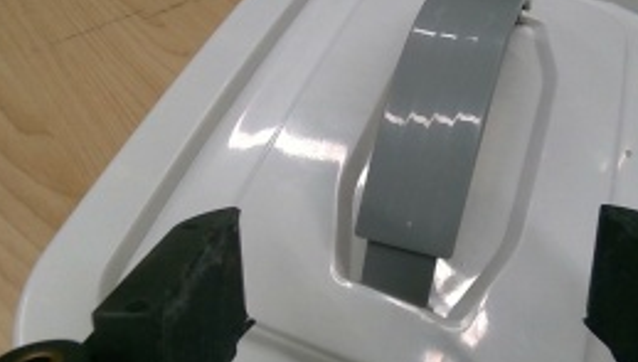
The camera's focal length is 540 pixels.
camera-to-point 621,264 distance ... 86 mm.
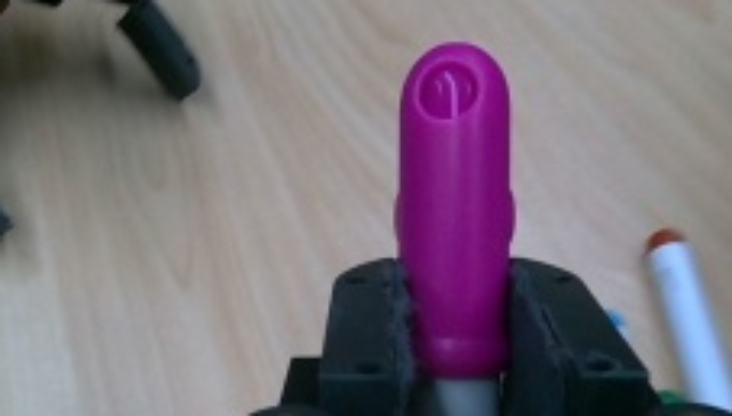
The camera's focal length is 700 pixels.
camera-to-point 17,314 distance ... 244 mm.
